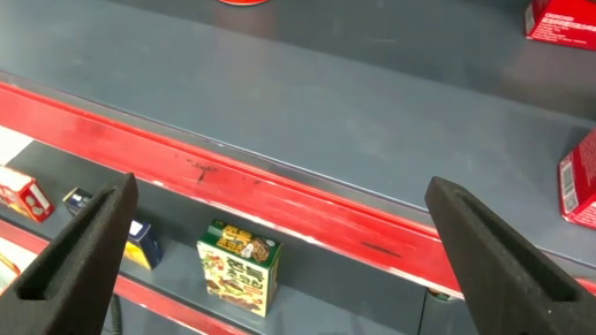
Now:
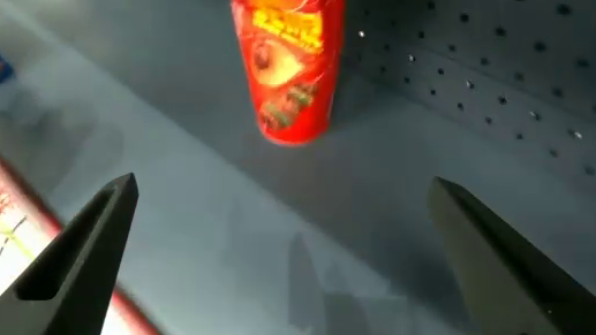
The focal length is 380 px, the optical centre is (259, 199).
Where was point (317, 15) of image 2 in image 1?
out of view
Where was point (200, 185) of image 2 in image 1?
[166, 38]
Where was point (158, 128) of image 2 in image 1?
[109, 11]
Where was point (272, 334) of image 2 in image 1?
[274, 111]
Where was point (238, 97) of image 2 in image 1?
out of view
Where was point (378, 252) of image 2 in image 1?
[333, 53]
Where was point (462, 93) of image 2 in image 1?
out of view
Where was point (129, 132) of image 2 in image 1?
[80, 17]
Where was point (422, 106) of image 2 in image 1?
out of view
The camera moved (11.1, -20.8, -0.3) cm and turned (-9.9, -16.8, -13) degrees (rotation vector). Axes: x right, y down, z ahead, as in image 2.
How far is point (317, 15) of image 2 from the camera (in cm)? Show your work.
Same point in image 1: out of view, so can't triangulate
Estimated depth ≈ 22.1 cm
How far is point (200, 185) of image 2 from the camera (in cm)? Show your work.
Same point in image 1: (166, 38)
Lens distortion: small
With the camera's turn undone = (166, 38) rotated by (9.9, 16.8, 13) degrees = (325, -49)
Disparity in y = -49 - 185 = -234 px
Pixels from centre = -49 - 199 = -248 px
Depth = (focal length × move down - pixels from centre × move ahead) / disparity = (380 × (-20.8) - (-248) × (-0.3)) / (-234) = (-7904 - 74.4) / (-234) = -7978.4 / (-234) = 34.1 cm
